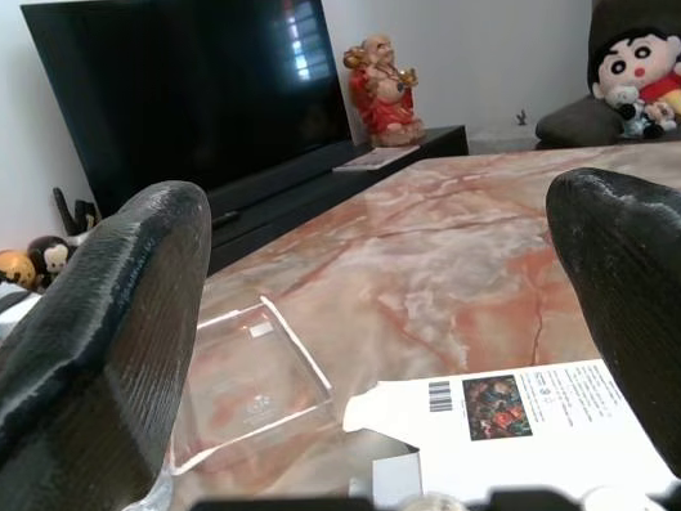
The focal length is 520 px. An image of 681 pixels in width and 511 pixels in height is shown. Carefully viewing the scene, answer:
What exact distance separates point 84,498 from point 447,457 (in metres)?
0.215

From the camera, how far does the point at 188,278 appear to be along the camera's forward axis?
85mm

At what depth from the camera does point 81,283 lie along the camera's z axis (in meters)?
0.062

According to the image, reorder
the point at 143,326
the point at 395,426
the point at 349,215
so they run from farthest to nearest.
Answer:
the point at 349,215 → the point at 395,426 → the point at 143,326

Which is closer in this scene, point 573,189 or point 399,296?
point 573,189

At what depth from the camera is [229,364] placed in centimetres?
43.2

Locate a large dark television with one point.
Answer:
[188, 74]

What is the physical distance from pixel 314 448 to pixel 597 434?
6.22 inches

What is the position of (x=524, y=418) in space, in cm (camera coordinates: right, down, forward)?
(9.0, 8.1, 26.2)

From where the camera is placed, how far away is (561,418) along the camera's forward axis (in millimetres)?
257

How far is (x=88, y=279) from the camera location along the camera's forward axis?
63 mm

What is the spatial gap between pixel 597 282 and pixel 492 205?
0.600 m

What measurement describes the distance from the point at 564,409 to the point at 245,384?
232 mm

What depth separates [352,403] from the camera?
29.7cm

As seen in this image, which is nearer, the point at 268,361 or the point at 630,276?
the point at 630,276

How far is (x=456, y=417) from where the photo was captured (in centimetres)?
27.3

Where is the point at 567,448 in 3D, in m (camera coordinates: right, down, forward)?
(0.103, 0.088, 0.243)

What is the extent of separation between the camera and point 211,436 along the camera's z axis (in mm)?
351
